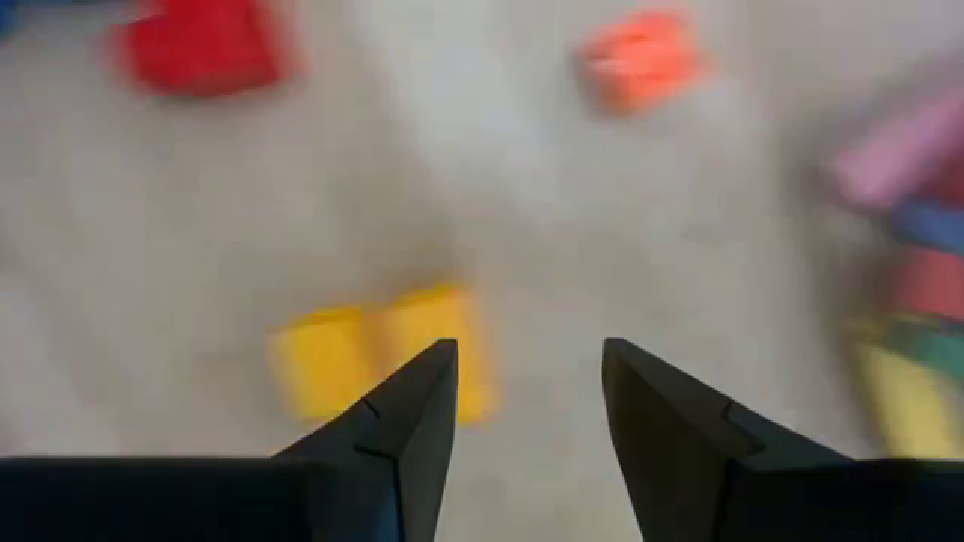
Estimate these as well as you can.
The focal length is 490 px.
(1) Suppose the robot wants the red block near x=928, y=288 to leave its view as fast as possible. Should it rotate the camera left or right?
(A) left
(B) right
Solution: A
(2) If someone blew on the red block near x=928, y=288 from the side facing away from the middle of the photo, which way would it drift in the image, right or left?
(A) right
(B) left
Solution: B
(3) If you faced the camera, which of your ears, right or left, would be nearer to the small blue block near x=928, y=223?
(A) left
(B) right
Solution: A
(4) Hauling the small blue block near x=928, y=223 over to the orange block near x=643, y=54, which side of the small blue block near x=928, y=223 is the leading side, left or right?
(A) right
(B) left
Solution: B
